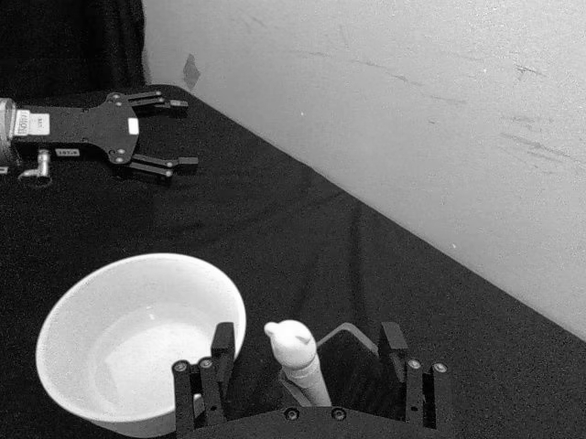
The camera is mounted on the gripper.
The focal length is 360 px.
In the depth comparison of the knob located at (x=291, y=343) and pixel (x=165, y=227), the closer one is the knob located at (x=291, y=343).
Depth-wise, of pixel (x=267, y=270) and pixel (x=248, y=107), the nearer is pixel (x=267, y=270).
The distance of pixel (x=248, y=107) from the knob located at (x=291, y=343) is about 23 in.
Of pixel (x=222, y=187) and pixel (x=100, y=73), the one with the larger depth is pixel (x=100, y=73).
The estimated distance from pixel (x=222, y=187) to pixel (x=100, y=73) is 24 in.
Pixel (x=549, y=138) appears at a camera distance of 13 in.
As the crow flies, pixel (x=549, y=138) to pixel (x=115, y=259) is 18 in.
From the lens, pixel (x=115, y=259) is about 15 in away.
